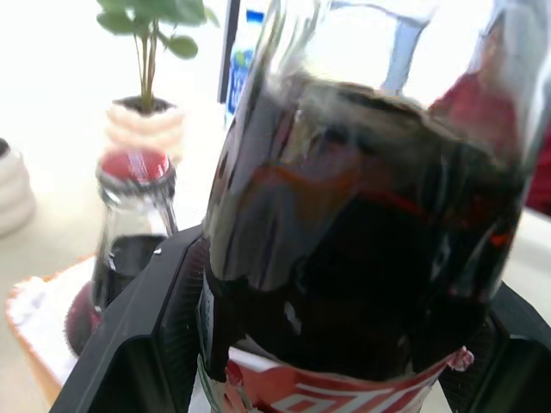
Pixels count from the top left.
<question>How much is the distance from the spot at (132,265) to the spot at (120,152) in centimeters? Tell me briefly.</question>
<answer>Somewhere around 4.9 cm.</answer>
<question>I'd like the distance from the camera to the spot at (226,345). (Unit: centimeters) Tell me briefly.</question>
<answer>Looks like 6.2 cm.</answer>
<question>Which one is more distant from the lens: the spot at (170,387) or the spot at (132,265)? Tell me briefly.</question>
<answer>The spot at (132,265) is more distant.</answer>
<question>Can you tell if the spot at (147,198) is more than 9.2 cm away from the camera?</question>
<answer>yes</answer>
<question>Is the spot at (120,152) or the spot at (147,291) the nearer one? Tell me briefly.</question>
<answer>That's the spot at (147,291).</answer>
